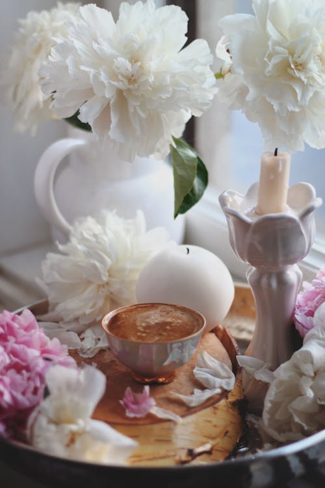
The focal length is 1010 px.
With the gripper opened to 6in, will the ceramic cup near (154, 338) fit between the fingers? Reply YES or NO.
YES
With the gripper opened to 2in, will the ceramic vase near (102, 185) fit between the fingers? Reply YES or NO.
NO
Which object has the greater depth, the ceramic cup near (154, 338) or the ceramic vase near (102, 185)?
the ceramic vase
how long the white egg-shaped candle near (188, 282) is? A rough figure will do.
approx. 8cm
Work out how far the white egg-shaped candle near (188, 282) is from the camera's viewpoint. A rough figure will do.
approx. 84cm
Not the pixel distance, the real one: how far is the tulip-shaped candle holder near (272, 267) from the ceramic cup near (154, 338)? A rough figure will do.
approx. 11cm
